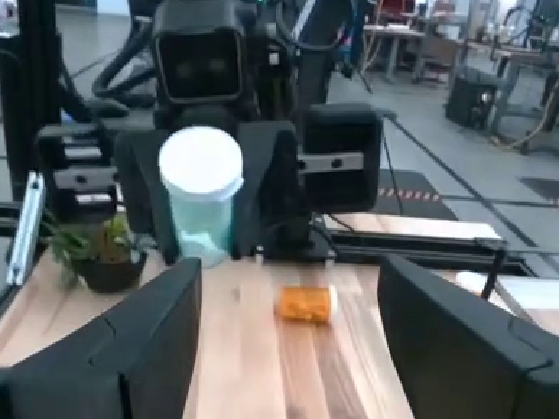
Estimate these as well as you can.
Give me the range from the camera to the surface at (494, 90). Estimated at 465.8 centimetres.
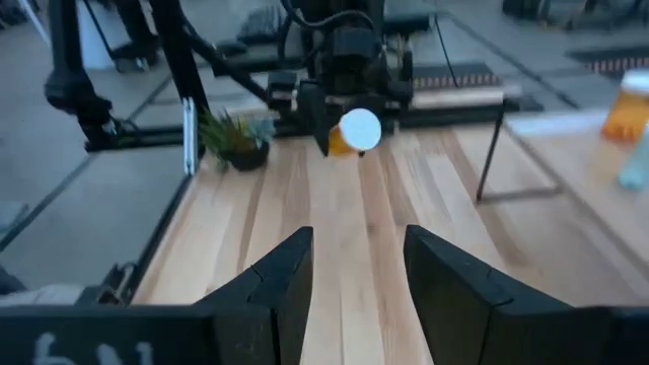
Give me the range from the camera to the surface at (106, 134). Estimated at 71.9 centimetres.
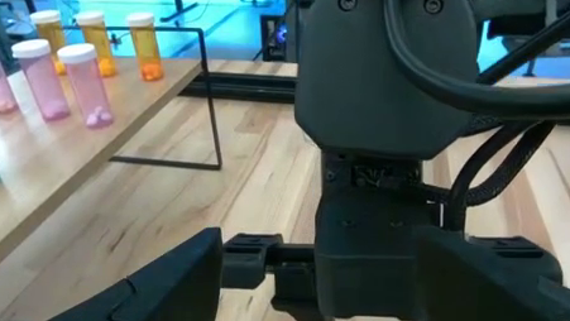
Give me the range from the camera to the surface at (422, 36). Estimated at 13.5 centimetres.
